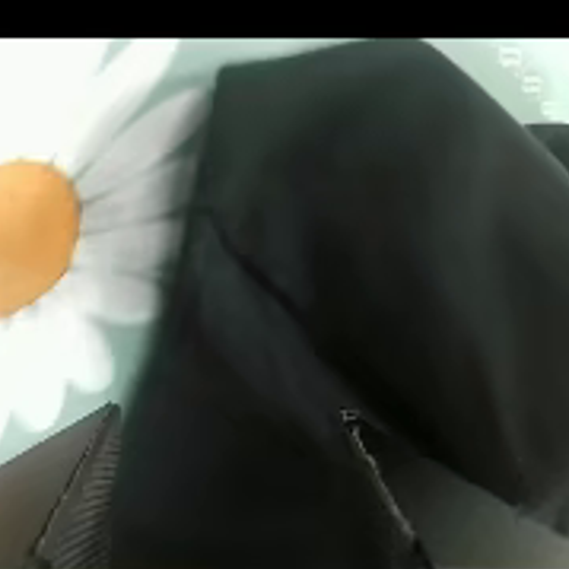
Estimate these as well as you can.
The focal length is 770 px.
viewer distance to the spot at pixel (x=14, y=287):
17.3 centimetres
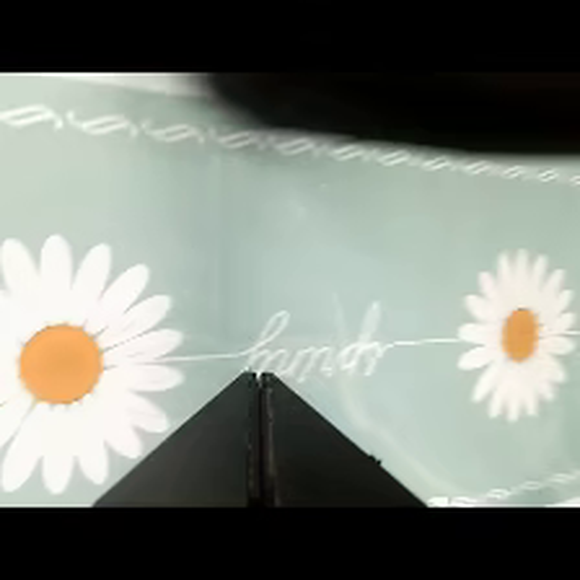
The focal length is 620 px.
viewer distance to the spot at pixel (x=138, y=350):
30.7 centimetres
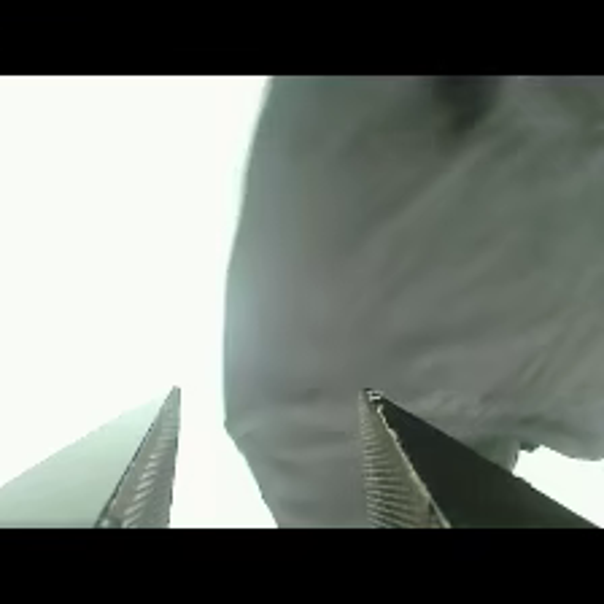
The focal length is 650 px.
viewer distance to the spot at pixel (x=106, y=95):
19.0 centimetres
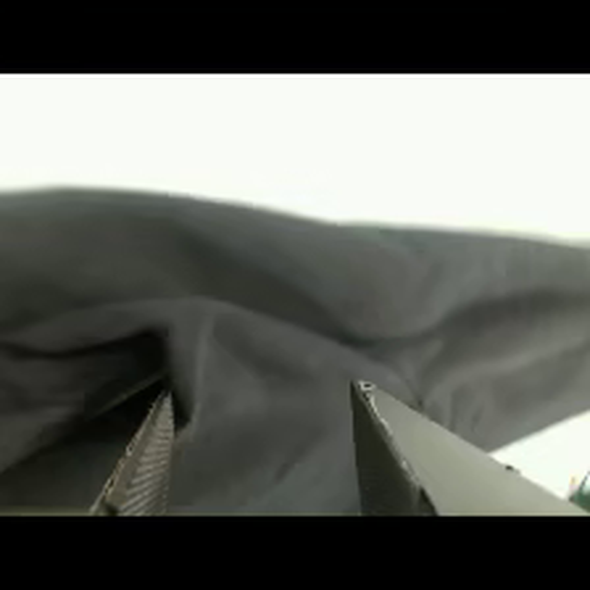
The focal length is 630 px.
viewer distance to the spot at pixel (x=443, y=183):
30.7 centimetres
